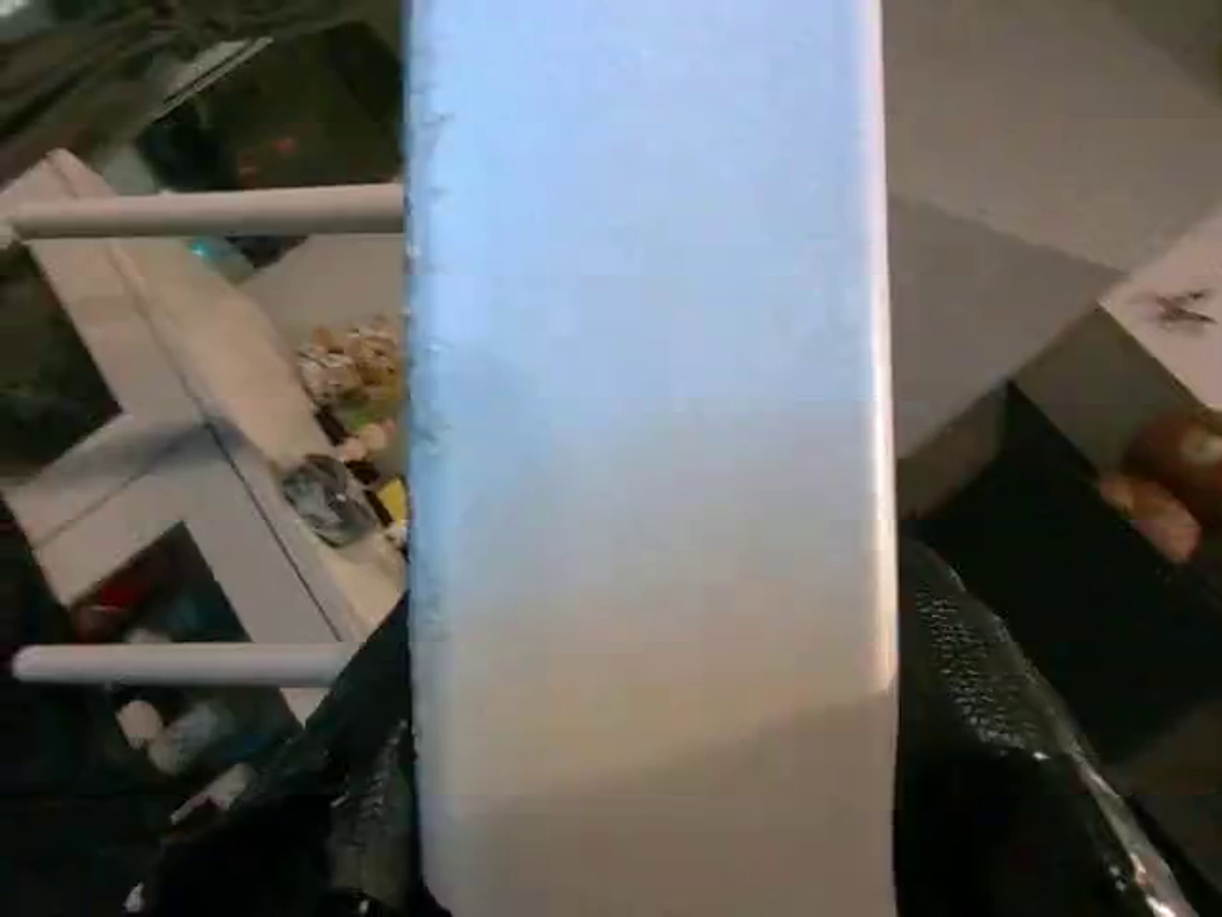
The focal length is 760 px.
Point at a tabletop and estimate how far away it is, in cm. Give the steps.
Location: (652, 440)
Opposite edges: (411, 460), (892, 456)
Apparent size = √((892 - 411)² + (460 - 456)²) = 481 px
Physical size ≈ 4.4 cm
Depth = focal length × physical size / apparent size = 760 × 4.4 / 481 = 7.0 cm
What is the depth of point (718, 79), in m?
0.07
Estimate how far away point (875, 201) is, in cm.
6.8
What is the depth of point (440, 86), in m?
0.07
